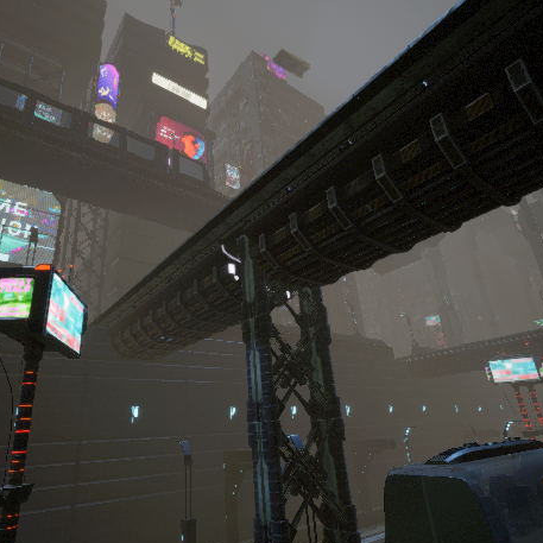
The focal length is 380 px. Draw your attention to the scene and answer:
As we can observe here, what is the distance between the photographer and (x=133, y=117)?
46.0m

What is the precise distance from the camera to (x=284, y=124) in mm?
62533

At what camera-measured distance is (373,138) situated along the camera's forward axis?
8.58m

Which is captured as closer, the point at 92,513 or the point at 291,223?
the point at 291,223

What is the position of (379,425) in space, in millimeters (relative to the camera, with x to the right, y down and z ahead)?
(9249, 13454, 33409)

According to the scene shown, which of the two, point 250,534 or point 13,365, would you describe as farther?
point 250,534

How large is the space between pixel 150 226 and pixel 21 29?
23.8 metres

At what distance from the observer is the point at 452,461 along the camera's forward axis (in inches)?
343

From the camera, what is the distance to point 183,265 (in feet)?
48.8

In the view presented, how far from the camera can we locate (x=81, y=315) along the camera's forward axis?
9745mm

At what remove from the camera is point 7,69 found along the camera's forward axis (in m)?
35.0

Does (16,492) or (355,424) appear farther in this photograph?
(355,424)

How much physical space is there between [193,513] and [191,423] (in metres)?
4.78

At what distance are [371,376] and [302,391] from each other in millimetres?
9238

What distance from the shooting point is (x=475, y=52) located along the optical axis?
7.27m

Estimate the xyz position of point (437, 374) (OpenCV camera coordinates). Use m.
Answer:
(15.98, 10.11, 38.02)

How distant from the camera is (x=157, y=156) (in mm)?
28749

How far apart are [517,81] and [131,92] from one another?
49.1 metres

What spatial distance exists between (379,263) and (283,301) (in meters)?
41.5

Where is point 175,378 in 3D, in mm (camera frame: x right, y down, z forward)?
(-5953, 6567, 22667)

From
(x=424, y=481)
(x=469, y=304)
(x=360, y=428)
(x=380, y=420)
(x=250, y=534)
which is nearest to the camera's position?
(x=424, y=481)

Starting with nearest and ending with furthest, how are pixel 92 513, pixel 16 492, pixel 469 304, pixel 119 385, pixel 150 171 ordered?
pixel 16 492 < pixel 92 513 < pixel 119 385 < pixel 150 171 < pixel 469 304

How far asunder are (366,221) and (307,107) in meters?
68.3
